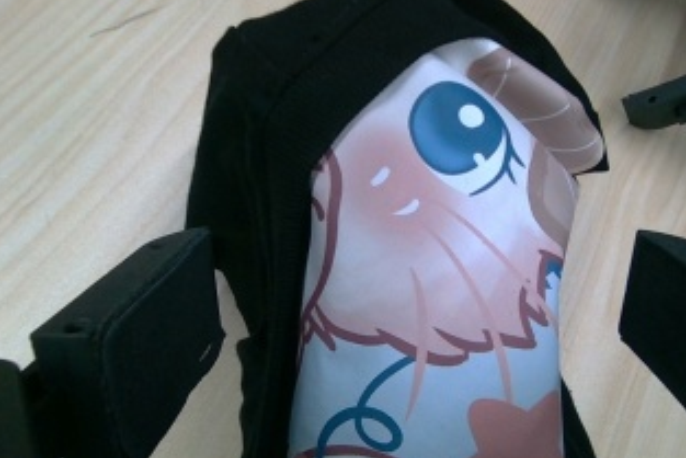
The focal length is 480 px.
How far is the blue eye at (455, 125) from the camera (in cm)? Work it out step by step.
Physical size ~ 2.4 cm
Endpoints: (435, 85), (486, 187)
Size in pixels = sqrt((486 - 435)**2 + (187 - 85)**2) = 114 px
Distance = focal length * physical size / size in pixels = 480 * 2.4 / 114 = 10.1 cm
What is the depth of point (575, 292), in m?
0.186
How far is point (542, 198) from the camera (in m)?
0.098
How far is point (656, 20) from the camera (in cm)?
25.0
